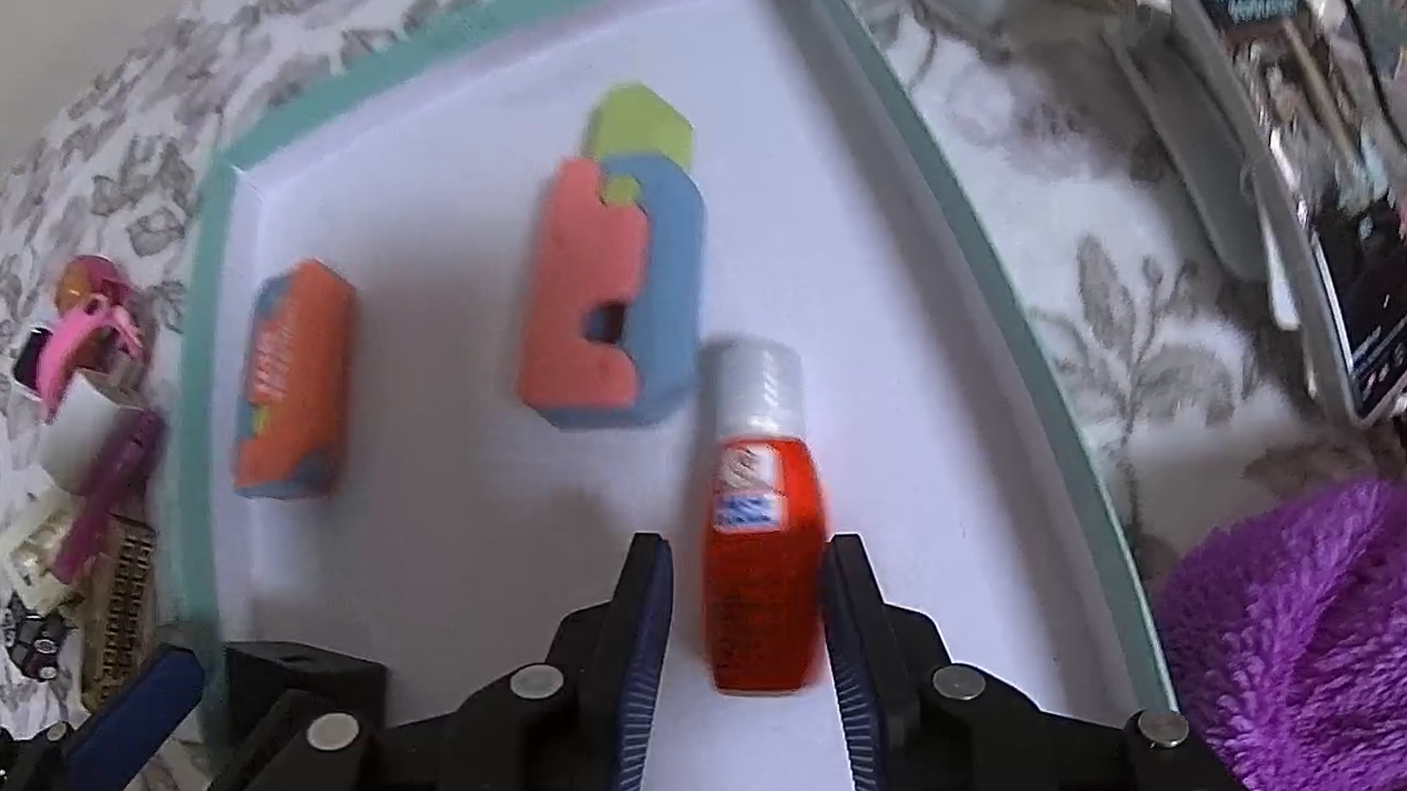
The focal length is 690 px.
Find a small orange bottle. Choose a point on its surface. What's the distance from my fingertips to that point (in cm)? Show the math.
Where the fingertips would meet: at (745, 562), depth: about 12.9 cm
Small orange bottle: at (765, 569), depth: about 12.8 cm
Forward = object depth - fingertip depth = 12.8 - 12.9 = -0.1 cm
Right of the fingertips: about 0.4 cm
Down from the fingertips: about 0.1 cm
Distance = sqrt(forward^2 + right^2 + down^2) = sqrt((-0.1)^2 + 0.4^2 + 0.1^2) = 0.4 cm
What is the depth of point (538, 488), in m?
0.162
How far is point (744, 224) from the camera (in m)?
0.179
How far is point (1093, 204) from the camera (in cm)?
17.6
